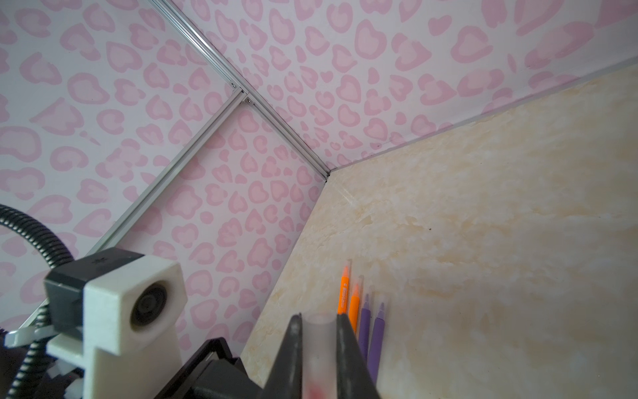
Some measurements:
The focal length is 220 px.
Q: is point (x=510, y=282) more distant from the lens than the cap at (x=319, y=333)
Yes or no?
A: yes
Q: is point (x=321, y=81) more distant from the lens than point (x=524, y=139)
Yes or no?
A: yes
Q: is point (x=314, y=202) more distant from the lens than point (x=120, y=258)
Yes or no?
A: yes
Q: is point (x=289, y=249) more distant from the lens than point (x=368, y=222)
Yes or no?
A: yes
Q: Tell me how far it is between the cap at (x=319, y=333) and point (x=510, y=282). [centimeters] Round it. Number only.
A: 30
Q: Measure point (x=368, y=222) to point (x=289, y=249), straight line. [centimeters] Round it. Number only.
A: 37
